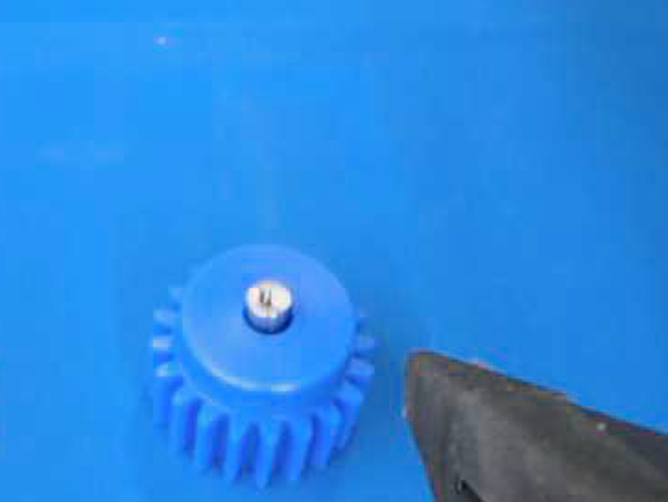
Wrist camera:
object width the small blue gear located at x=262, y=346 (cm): 6.2
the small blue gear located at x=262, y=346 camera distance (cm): 32.5
